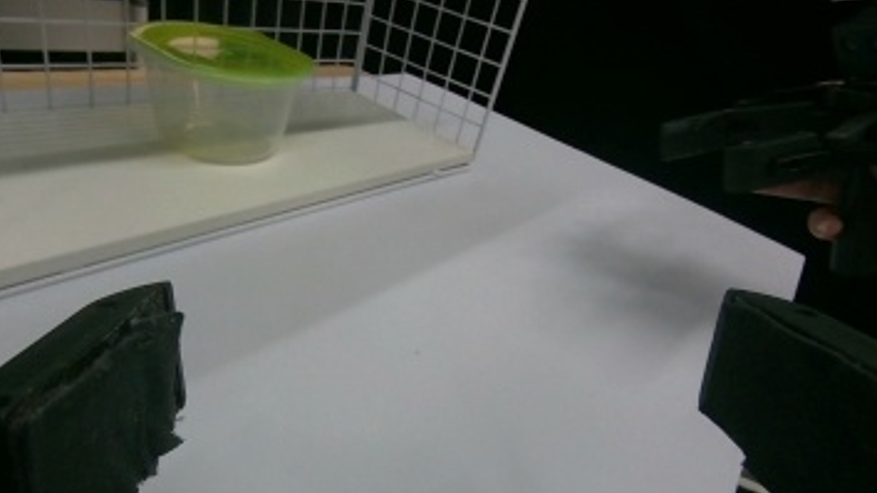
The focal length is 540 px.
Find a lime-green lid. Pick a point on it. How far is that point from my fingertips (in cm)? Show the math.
Where the fingertips would meet: at (440, 318), depth ≈ 11.2 cm
Lime-green lid: at (253, 55), depth ≈ 36.7 cm
Ahead = object depth - fingertip depth = 36.7 - 11.2 = 25.5 cm
Right of the fingertips ≈ -10.3 cm
Down from the fingertips ≈ -16.5 cm
Total distance = sqrt(ahead^2 + right^2 + down^2) = sqrt(25.5^2 + (-10.3)^2 + (-16.5)^2) = 32.1 cm
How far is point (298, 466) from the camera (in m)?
0.189
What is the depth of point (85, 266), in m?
0.242
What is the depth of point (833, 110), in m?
0.311
